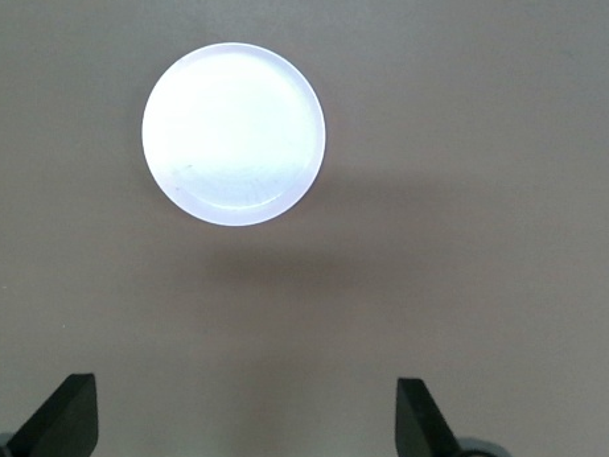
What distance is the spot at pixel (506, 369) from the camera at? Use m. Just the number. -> 0.620
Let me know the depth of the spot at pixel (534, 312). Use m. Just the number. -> 0.600
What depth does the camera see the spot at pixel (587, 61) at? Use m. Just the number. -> 0.523
